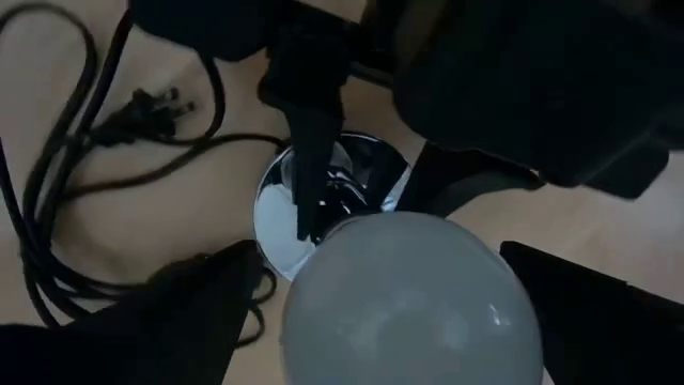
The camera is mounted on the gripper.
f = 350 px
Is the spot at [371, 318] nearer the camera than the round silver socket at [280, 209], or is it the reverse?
the spot at [371, 318]
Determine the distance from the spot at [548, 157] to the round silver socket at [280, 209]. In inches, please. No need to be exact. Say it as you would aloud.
six inches
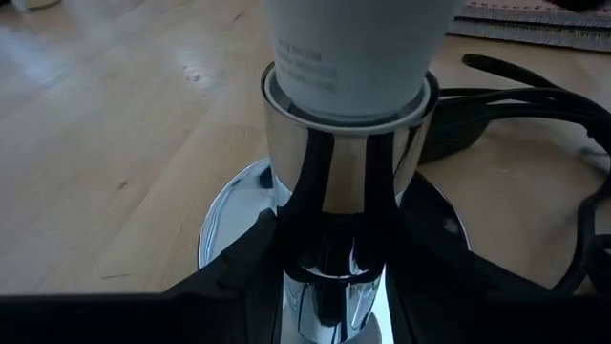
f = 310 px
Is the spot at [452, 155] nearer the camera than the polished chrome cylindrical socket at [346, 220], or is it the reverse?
the polished chrome cylindrical socket at [346, 220]
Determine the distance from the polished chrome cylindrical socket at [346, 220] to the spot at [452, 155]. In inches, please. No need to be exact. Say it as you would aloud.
five inches
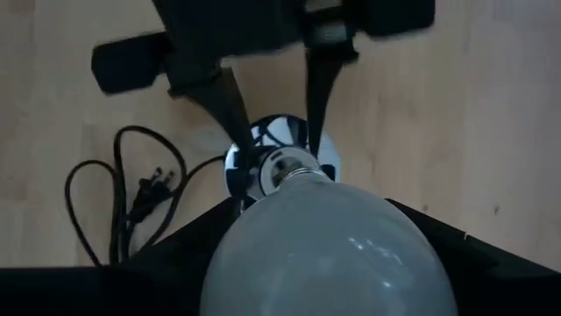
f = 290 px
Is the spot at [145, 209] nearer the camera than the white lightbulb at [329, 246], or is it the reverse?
the white lightbulb at [329, 246]
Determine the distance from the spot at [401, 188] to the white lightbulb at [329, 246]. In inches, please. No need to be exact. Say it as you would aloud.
nine inches
